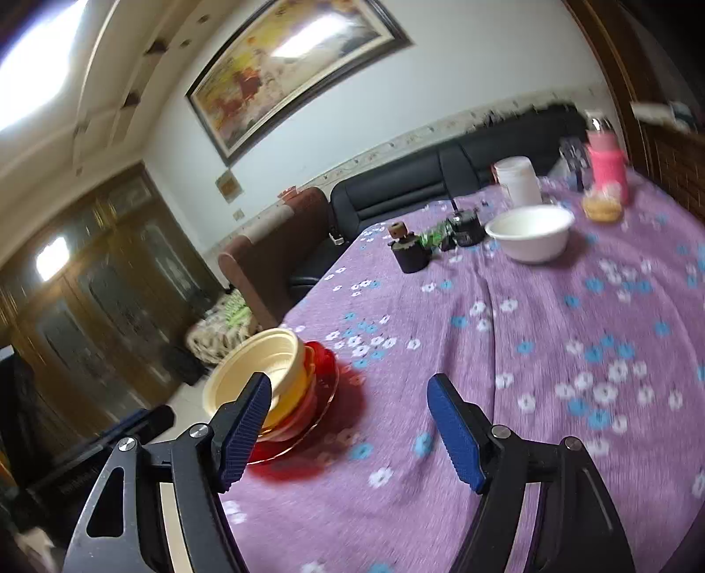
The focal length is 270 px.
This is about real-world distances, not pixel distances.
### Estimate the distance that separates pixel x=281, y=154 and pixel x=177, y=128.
Roughly 1506 mm.

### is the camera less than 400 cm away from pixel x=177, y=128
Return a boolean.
True

